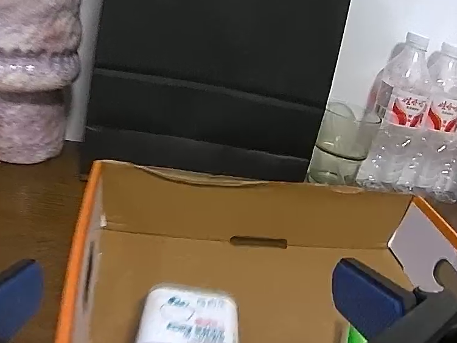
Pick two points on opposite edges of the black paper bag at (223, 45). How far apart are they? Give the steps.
Physical span: about 25.1 cm
Edge pixels: (98, 23), (336, 66)
Span in the image = sqrt((336 - 98)^2 + (66 - 23)^2) = 242 px
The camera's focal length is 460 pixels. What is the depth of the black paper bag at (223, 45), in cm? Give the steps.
Distance from the camera = focal length * physical span / span in the image = 460 * 25.1 / 242 = 47.7 cm
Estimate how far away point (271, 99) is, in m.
0.478
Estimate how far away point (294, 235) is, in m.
0.440
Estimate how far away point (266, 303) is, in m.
0.361
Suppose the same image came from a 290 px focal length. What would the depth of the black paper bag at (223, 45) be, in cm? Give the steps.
Distance from the camera = focal length * physical span / span in the image = 290 * 25.1 / 242 = 30.1 cm
